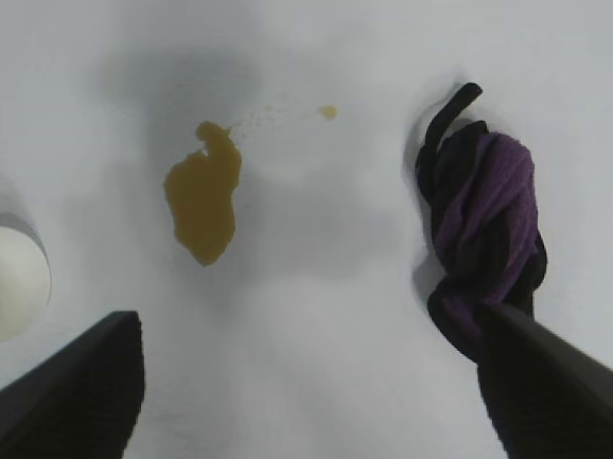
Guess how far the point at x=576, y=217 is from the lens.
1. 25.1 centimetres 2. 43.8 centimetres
1.
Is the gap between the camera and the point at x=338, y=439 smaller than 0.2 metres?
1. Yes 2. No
2.
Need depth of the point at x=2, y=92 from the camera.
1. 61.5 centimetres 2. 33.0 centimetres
2.
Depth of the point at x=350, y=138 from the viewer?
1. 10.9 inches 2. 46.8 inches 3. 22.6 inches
1.
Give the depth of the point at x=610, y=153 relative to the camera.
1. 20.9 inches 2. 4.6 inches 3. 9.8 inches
3.
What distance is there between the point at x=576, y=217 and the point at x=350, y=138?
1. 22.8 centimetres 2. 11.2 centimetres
2.
